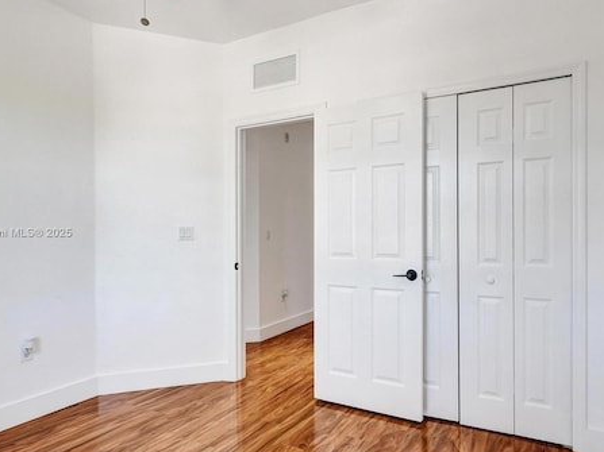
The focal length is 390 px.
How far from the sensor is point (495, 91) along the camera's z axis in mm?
2345

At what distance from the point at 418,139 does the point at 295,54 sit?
1260 mm

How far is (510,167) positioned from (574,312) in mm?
899

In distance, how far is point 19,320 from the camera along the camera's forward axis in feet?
9.23

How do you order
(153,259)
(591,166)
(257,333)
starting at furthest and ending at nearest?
1. (257,333)
2. (153,259)
3. (591,166)

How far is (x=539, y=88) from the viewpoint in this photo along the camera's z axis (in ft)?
7.27

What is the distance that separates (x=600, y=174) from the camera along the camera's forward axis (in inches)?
79.6

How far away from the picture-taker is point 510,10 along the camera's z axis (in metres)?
2.29

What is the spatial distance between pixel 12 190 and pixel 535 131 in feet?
11.0

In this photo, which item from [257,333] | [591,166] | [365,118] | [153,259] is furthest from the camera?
[257,333]

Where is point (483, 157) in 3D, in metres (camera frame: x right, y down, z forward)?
(1.13, -0.43, 2.37)

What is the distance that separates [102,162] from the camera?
3296 mm

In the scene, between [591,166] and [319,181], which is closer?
[591,166]

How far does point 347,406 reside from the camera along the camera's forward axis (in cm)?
278

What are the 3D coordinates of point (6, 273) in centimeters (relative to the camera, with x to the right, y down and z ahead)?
(-194, 32, 275)

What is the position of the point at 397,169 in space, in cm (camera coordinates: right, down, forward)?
(65, -38, 261)

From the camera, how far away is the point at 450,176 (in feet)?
8.14

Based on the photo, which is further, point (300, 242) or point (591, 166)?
point (300, 242)

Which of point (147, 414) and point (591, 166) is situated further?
point (147, 414)

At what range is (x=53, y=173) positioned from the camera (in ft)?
9.91

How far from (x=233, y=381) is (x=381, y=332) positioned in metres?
1.44

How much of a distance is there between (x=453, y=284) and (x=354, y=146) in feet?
3.80

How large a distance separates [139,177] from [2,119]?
92cm
